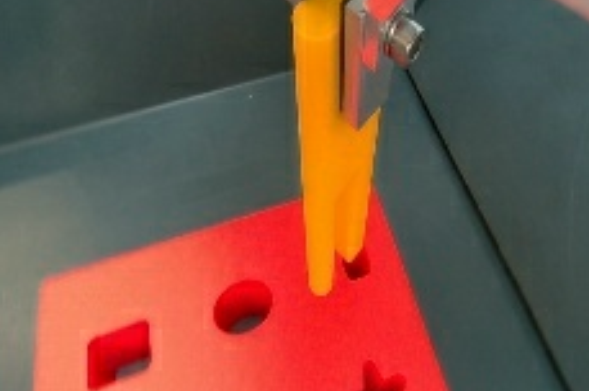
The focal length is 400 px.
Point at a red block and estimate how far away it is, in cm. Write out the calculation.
Pixel: (155, 374)
Edge pixels: (37, 345), (430, 345)
Apparent size = 430 − 37 = 393 px
True size ≈ 23.7 cm
Distance = focal length × true size / apparent size = 400 × 23.7 / 393 = 24.1 cm
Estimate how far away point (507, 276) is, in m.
0.333
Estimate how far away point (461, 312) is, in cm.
31.6
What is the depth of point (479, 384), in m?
0.292
